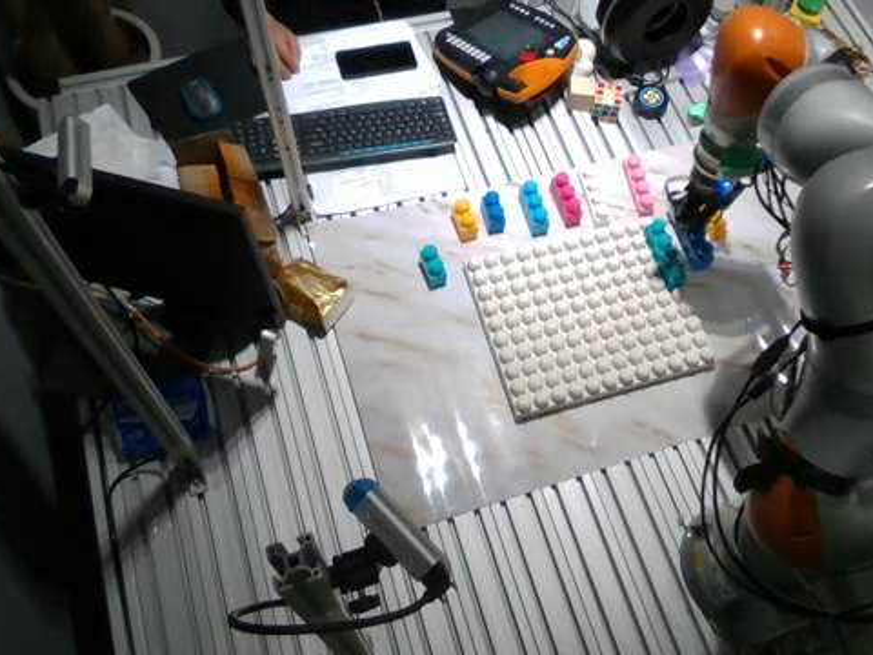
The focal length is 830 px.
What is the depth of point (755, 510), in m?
0.982
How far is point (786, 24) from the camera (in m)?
1.093
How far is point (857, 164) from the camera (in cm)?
81.4
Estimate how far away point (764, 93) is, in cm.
111.8
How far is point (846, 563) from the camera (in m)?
0.964
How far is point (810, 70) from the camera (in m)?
0.982
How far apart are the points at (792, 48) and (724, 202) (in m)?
0.373
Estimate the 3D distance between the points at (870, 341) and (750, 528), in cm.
28.0
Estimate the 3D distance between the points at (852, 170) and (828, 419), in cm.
27.8
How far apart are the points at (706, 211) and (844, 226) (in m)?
0.664
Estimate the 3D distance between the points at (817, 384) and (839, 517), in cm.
15.7
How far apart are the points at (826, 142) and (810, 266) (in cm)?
17.8
